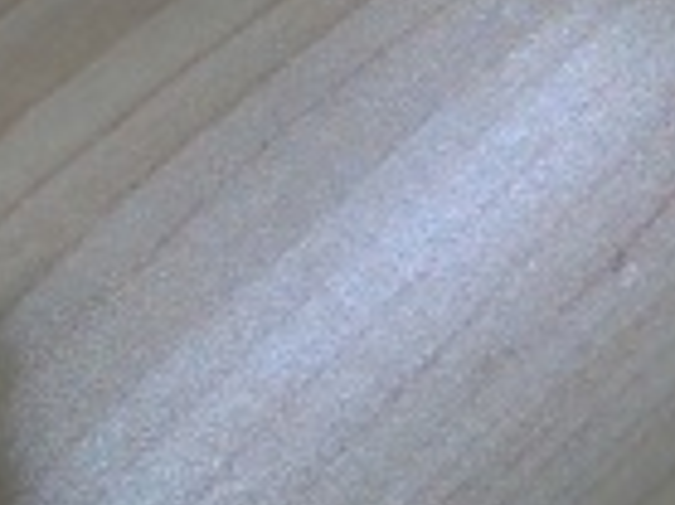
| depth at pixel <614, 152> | 4.3 in. |
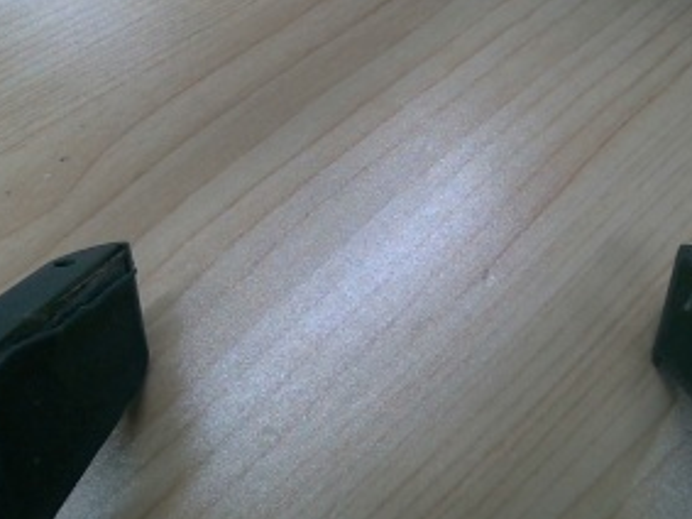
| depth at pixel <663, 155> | 4.5 in. |
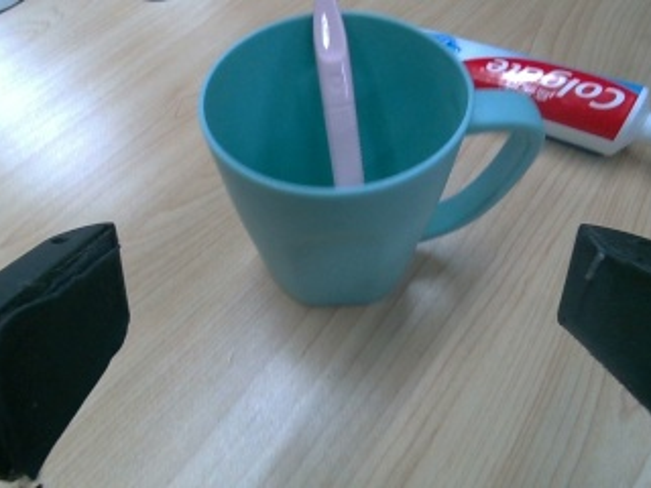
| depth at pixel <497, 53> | 10.1 in. |
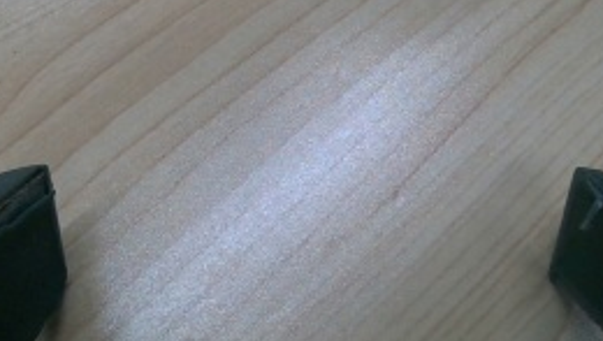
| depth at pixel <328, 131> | 4.4 in. |
